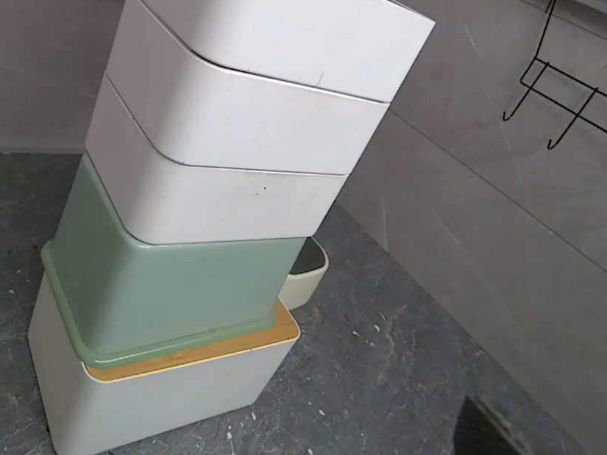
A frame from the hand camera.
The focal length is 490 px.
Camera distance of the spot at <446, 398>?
Looks like 68.7 centimetres.
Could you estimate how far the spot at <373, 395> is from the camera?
It's about 62.0 centimetres away.
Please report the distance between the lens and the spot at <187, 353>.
Estimated at 39.0 centimetres.
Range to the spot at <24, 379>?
Roughly 40.1 centimetres.
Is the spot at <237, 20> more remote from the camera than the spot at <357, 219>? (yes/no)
no
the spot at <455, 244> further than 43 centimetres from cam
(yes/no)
yes
